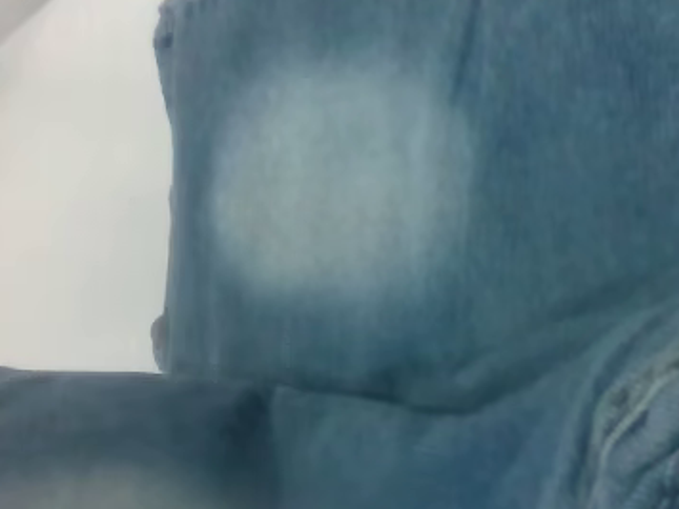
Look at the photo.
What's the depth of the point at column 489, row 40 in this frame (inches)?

Around 16.1 in.

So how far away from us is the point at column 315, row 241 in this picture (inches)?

Close to 18.8 in.

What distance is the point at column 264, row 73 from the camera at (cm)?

Depth: 54.4 cm.

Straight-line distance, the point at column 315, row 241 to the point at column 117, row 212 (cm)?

They're about 27.0 cm apart.

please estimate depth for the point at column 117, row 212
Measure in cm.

Approximately 71.6 cm.

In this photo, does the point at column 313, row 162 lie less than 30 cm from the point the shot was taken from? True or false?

false

